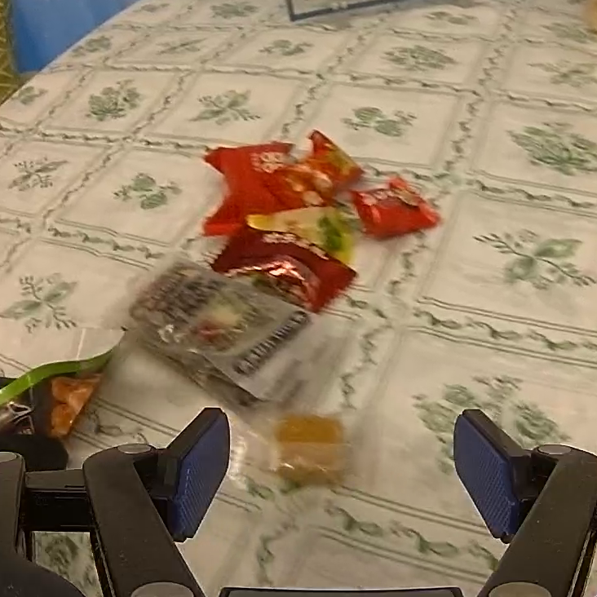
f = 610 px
The breadth of the red-wrapped candy at [393, 210] is about 30 mm.
